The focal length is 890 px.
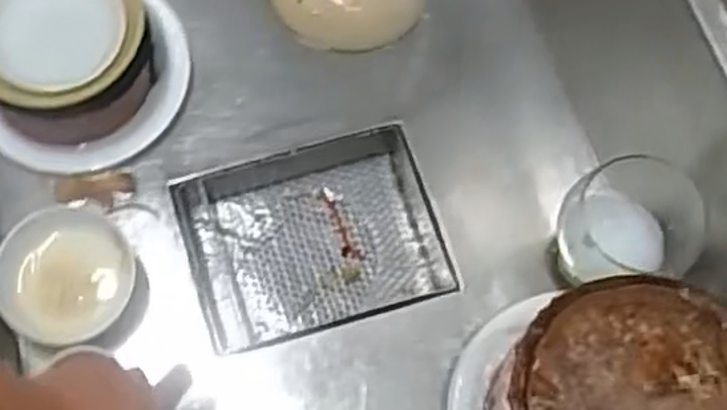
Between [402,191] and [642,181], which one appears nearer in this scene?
[642,181]

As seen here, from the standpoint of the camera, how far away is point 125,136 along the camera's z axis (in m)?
0.74

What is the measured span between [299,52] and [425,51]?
0.11m

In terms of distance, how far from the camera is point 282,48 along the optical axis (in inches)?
31.62

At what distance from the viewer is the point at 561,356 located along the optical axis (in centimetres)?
57.2

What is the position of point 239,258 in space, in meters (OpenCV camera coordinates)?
(-0.110, 0.048, 0.786)

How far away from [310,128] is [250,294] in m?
0.15

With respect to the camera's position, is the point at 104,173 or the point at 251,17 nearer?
the point at 104,173

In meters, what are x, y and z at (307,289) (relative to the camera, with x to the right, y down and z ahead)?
(-0.050, 0.074, 0.782)

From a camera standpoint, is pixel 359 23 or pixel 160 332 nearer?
pixel 160 332

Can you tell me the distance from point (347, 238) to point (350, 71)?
0.15 metres

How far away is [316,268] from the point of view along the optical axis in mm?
789

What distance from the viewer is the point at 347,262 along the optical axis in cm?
79.5

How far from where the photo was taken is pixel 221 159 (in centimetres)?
74.8

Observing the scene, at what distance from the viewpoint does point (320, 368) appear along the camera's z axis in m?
0.70

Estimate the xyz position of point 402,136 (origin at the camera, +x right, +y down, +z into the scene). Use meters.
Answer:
(0.032, -0.060, 0.791)

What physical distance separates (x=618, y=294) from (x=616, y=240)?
0.301 feet

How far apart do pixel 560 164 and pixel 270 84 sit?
0.917 ft

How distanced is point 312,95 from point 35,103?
24.0 centimetres

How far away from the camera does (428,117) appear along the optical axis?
0.79 metres

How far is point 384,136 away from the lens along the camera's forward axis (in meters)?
0.79
